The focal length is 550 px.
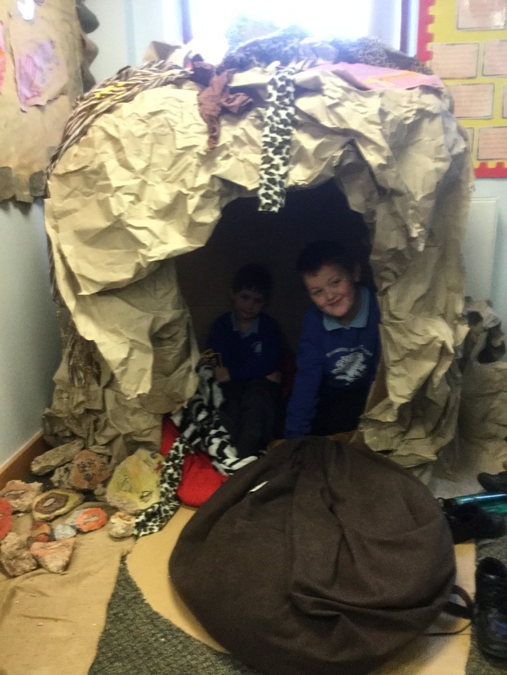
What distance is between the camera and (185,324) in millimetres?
1354

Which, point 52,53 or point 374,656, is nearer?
point 374,656

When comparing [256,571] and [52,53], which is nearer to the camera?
[256,571]

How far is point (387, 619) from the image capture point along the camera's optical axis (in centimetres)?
95

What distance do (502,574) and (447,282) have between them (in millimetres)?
644

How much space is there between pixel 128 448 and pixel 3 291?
0.55 m

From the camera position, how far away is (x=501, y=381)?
163cm

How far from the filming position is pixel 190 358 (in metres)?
1.40

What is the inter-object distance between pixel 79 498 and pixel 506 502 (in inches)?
43.6

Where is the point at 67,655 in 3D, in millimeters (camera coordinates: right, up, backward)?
(-348, -598, -1026)

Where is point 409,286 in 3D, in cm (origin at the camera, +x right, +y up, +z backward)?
(36, 12, -126)

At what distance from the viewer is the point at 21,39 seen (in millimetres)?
1495

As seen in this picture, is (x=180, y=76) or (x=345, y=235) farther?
(x=345, y=235)

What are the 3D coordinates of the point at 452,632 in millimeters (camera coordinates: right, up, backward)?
(380, -564, -1045)

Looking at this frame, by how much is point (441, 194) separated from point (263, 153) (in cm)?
44

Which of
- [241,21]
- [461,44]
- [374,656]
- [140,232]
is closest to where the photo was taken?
[374,656]

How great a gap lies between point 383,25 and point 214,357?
1270 mm

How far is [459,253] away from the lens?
1.29 meters

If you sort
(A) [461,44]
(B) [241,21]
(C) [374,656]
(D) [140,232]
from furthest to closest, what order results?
(A) [461,44] → (B) [241,21] → (D) [140,232] → (C) [374,656]

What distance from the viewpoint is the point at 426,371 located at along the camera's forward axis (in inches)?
48.6

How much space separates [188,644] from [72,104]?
1.63 m

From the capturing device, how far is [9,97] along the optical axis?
1468 millimetres

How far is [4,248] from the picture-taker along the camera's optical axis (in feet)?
4.91
